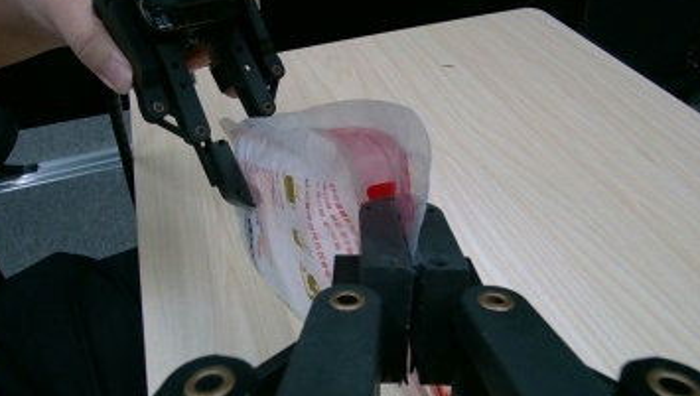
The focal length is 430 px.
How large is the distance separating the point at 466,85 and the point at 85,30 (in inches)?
15.75

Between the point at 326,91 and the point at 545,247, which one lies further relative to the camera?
the point at 326,91

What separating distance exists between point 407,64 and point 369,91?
3.03 inches

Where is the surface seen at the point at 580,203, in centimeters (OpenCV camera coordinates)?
(20.8, 0.5, 37.9)

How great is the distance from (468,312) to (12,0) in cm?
31.1

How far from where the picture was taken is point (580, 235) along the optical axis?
0.355m

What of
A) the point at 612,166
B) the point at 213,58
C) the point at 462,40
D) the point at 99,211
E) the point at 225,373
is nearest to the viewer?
the point at 225,373

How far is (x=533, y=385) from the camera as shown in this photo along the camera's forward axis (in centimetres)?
5.2

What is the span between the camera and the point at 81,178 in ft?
4.235

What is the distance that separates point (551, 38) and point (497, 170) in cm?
29.3

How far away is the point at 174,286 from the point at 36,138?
4.584 feet

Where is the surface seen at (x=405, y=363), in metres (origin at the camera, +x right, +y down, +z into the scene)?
(0.011, 0.032, 0.081)

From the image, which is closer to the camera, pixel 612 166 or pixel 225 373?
pixel 225 373

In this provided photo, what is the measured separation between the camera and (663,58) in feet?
4.451

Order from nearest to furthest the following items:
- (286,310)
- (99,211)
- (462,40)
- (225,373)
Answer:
(225,373) < (286,310) < (462,40) < (99,211)

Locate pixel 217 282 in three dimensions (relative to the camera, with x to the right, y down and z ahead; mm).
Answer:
(-102, 65, 330)

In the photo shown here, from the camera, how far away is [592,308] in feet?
1.017

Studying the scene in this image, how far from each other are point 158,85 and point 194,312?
17.1cm

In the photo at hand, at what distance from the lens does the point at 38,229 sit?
3.845 ft

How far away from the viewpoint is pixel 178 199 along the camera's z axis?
390 mm

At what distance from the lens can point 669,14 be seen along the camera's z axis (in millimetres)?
1288

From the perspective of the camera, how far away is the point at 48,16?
9.24 inches

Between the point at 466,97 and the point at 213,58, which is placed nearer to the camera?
the point at 213,58
